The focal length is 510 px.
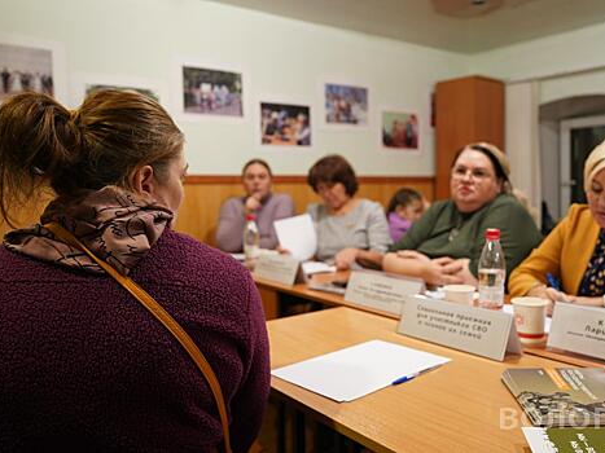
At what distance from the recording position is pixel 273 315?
7.75 feet

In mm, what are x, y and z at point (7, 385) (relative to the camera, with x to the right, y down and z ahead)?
(-379, 204, 684)

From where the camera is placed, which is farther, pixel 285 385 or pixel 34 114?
pixel 285 385

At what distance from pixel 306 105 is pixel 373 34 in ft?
3.46

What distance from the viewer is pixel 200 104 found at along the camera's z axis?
12.5 feet

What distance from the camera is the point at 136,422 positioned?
2.38 ft

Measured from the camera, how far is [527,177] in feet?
16.4

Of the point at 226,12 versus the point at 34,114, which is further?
the point at 226,12

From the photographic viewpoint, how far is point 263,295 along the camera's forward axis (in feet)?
7.90

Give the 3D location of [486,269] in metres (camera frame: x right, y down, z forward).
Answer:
(0.54, 0.13, 1.49)

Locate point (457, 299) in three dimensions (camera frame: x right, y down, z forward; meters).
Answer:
(0.45, 0.21, 1.46)

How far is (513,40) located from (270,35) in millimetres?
2459

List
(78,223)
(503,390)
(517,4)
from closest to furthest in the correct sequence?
(78,223) → (503,390) → (517,4)

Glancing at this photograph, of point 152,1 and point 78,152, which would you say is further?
point 152,1

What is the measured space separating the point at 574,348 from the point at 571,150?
4.68 metres

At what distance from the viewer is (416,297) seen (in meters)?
1.44

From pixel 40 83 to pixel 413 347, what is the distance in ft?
9.83

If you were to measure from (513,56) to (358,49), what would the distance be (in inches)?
65.8

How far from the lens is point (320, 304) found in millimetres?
2085

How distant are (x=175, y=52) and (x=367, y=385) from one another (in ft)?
10.7

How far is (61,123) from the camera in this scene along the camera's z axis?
804 mm

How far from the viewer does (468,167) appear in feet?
6.97

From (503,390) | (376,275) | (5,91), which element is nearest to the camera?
(503,390)
